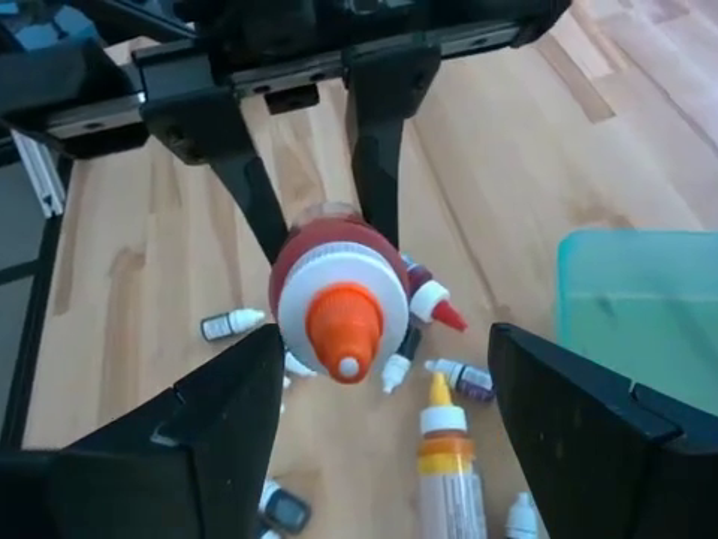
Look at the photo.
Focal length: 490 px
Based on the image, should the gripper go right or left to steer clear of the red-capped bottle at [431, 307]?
Left.
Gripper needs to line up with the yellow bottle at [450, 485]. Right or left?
Right.
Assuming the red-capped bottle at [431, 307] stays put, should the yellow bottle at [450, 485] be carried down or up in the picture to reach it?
Up.
